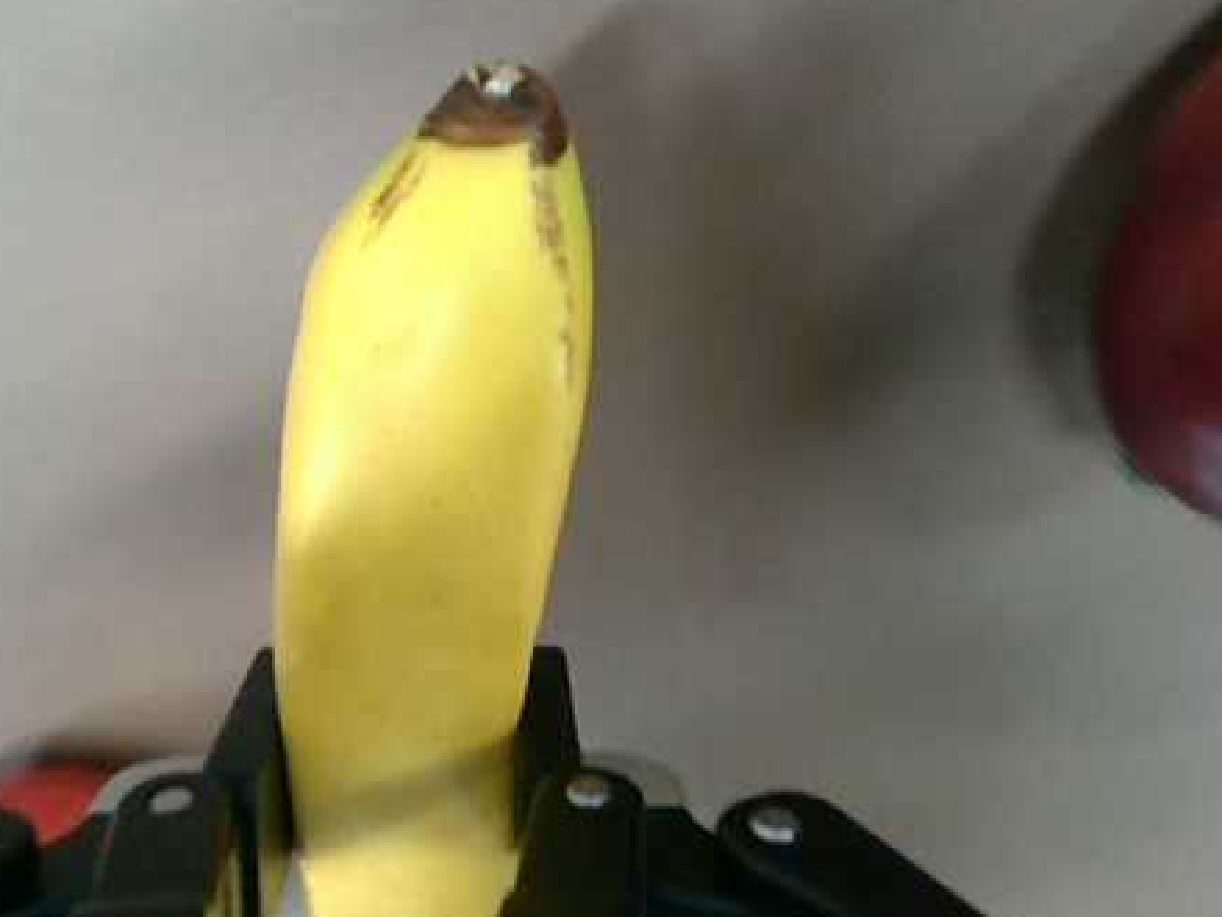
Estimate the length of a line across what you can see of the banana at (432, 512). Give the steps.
Real size ≈ 3.4 cm
Edge pixels: (278, 493), (559, 528)
Size in the image = √((559 − 278)² + (528 − 493)²) = 283 px
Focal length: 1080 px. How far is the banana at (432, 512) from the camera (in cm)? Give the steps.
Depth = focal length × real size ÷ size in the image = 1080 × 3.4 ÷ 283 = 13.0 cm
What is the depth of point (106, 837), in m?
0.110
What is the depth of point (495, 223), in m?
0.117
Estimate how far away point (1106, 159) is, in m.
0.182
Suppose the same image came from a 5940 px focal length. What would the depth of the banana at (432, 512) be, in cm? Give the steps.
Depth = focal length × real size ÷ size in the image = 5940 × 3.4 ÷ 283 = 71.4 cm
